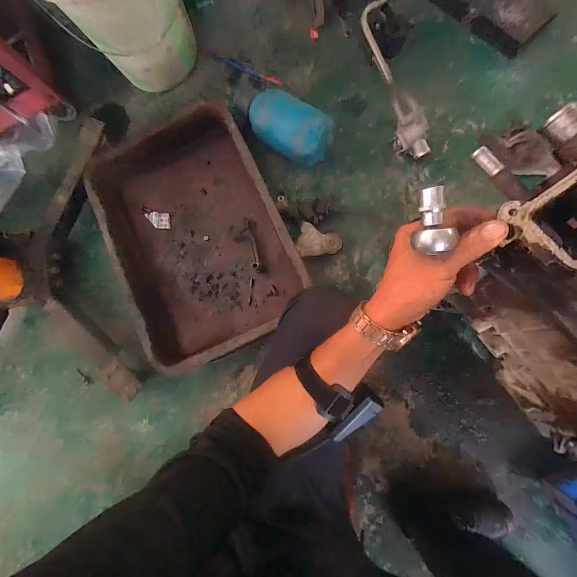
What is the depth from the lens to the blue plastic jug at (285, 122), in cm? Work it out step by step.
Edge pixels: (249, 104), (328, 147)
True span parallel to the image plane ~ 24.0 cm
Span in the image = sqrt((328 - 249)**2 + (147 - 104)**2) = 90 px
Focal length ~ 270 px
Depth = focal length * true span / span in the image = 270 * 24.0 / 90 = 72.0 cm
